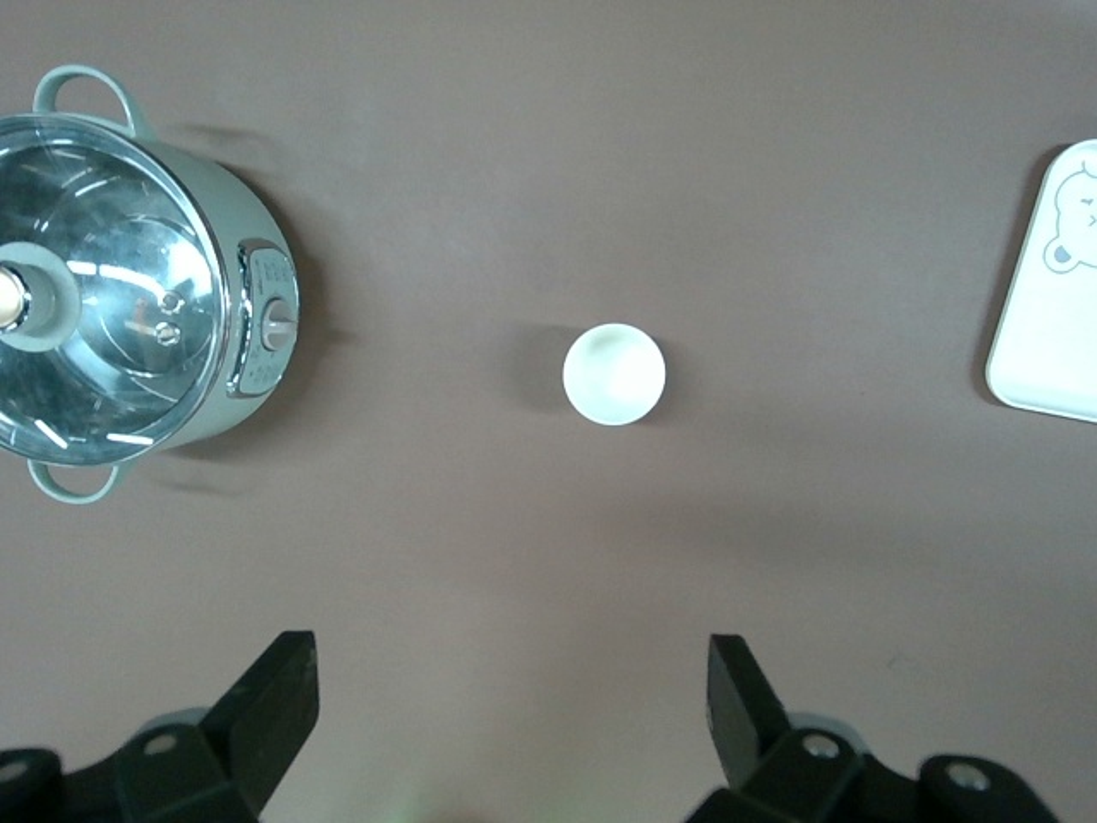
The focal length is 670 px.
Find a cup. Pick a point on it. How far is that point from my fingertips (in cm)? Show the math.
Where the fingertips would meet: pixel (512, 670), depth ≈ 16.4 cm
Cup: pixel (614, 369), depth ≈ 51.4 cm
Ahead = object depth − fingertip depth = 51.4 − 16.4 = 35.0 cm
Right of the fingertips ≈ 5.7 cm
Down from the fingertips ≈ -10.0 cm
Straight-line distance = √(ahead² + right² + down²) = √(35.0² + 5.7² + (-10.0)²) = 36.8 cm
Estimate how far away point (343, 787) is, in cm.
66.0
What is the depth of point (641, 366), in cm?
50.7
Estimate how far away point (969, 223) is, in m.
0.552
